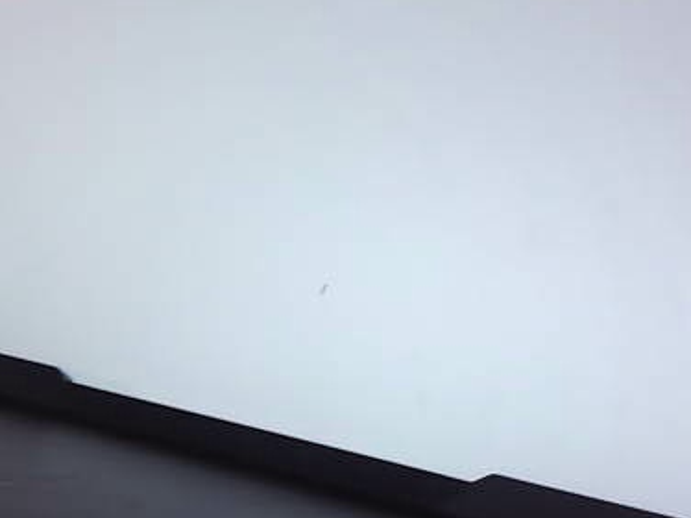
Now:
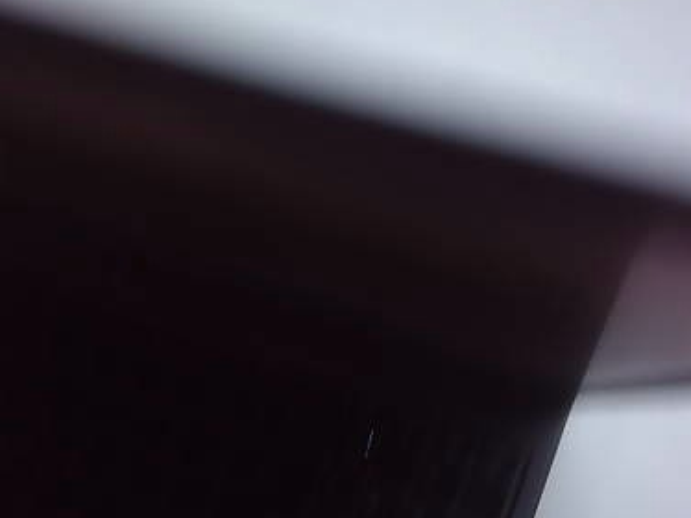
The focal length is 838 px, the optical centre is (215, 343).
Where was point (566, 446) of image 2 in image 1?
out of view
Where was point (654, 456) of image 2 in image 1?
out of view
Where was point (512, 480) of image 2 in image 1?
out of view
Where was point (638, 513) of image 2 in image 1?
out of view
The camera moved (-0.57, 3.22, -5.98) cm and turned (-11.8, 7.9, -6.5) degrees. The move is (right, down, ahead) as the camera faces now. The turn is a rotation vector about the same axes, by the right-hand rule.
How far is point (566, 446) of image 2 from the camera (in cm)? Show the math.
In image 1: out of view, so can't triangulate
Depth ≈ 31.4 cm
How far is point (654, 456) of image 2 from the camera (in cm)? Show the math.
In image 1: out of view, so can't triangulate
Depth ≈ 30.9 cm
